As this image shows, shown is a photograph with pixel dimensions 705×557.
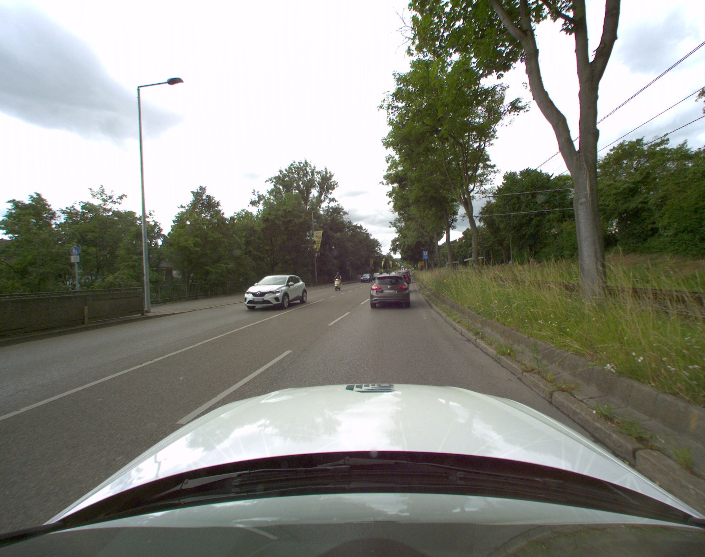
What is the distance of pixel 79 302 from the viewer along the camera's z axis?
945cm

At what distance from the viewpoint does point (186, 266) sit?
24.8 meters

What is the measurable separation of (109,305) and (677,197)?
103 ft

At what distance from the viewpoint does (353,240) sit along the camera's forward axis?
201 feet

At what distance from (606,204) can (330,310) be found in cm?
2423

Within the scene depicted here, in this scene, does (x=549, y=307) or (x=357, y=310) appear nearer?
(x=549, y=307)

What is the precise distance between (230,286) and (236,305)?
1245 cm

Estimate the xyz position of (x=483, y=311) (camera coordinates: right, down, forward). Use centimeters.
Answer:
(324, 81, 714)

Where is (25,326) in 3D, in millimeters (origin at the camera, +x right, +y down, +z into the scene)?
(-8443, 1208, 8098)

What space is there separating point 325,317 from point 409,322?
304 centimetres

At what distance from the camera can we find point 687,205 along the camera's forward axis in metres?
16.2

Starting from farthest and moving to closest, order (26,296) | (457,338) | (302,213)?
(302,213) > (26,296) > (457,338)

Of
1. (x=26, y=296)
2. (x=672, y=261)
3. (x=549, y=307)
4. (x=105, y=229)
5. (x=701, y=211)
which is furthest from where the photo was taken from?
(x=105, y=229)

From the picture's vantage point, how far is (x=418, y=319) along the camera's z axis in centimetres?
951

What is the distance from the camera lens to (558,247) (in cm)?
3169

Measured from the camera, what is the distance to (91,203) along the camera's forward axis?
931 inches

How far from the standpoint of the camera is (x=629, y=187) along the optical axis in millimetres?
20883

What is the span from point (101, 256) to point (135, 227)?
2986 mm

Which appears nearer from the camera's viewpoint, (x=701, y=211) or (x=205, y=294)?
(x=701, y=211)

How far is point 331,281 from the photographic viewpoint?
4904cm

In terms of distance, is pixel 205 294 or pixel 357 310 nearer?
pixel 357 310

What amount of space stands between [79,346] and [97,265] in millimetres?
22120

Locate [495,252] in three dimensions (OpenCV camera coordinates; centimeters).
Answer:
(3155, -560, 6348)
